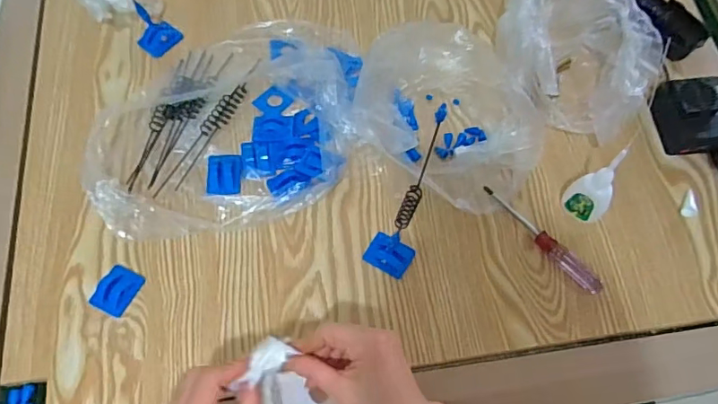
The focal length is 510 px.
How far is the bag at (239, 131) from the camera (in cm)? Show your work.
Edges: (83, 187), (362, 64)
Real size ≈ 31.7 cm
Size in pixels = √((362 - 83)² + (187 - 64)²) = 305 px
Distance from the camera = focal length · real size / size in pixels = 510 · 31.7 / 305 = 53.0 cm
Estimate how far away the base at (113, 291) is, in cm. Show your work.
Edges: (131, 269), (101, 312)
Real size ≈ 5.0 cm
Size in pixels = √((131 - 101)² + (312 - 269)²) = 52 px
Distance from the camera = focal length · real size / size in pixels = 510 · 5.0 / 52 = 49.0 cm
